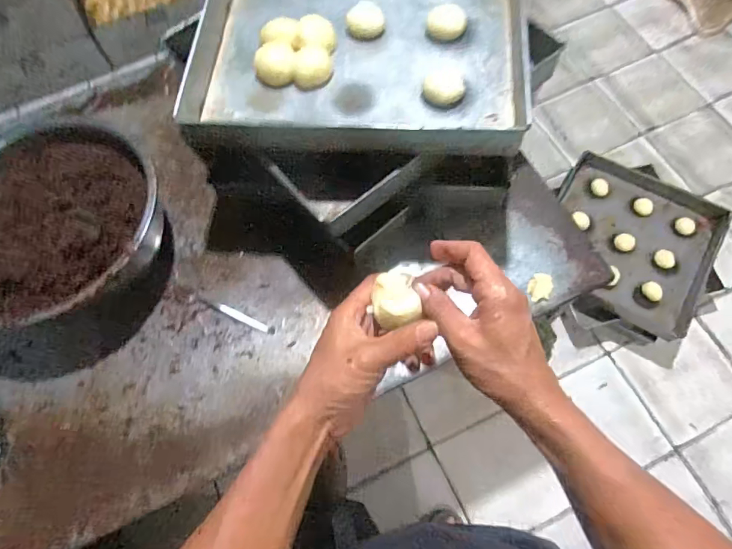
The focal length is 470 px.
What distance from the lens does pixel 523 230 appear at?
2.483 ft

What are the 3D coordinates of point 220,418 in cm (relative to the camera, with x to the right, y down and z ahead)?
(-21.0, 20.8, 67.6)

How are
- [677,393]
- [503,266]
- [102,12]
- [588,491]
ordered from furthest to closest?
[102,12] > [677,393] > [503,266] > [588,491]

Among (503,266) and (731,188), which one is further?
(731,188)

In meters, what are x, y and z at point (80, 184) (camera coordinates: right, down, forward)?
(-0.442, -0.139, 0.725)

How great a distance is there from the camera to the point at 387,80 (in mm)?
673

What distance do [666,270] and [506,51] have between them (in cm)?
102.2

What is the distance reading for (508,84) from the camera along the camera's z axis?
0.64 meters

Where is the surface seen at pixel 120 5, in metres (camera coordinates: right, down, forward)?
(-0.929, -1.020, 1.768)

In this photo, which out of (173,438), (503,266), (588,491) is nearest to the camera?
(588,491)

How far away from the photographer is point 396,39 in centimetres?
69.9

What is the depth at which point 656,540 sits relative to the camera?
31.0cm

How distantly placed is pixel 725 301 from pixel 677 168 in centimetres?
48.4

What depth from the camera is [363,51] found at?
0.69 meters

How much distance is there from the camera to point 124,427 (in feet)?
2.22

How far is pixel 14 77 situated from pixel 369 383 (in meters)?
2.02

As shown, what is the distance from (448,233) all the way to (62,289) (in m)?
0.60

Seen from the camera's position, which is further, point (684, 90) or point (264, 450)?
point (684, 90)

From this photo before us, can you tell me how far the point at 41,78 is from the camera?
1.75 meters

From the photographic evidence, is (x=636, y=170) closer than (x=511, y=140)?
No

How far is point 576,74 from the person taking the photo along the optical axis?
1.79m

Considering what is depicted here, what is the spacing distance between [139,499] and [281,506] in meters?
0.41

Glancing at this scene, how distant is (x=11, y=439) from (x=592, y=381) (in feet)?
4.46
